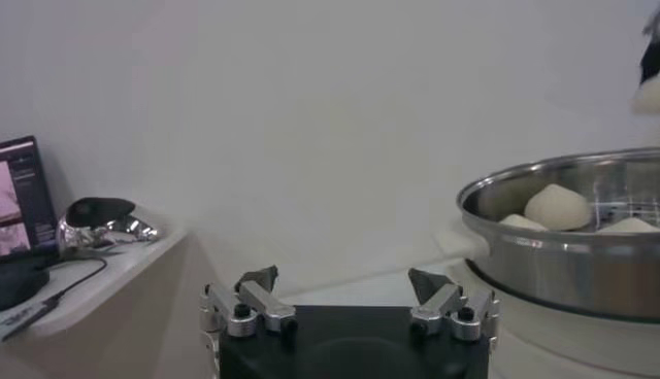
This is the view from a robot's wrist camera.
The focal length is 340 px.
- i need the depth for the surface at (630, 304)
I need it in cm. A rough figure will do. Don't use digits.
- twenty-five centimetres
- Which one is less deep in the scene, the surface at (552, 288) or the surface at (370, 129)?
- the surface at (552, 288)
- The surface at (128, 295) further away than the surface at (591, 32)?
- yes
- Does the surface at (18, 226) sit beyond the 100 centimetres mark from the camera?
- no
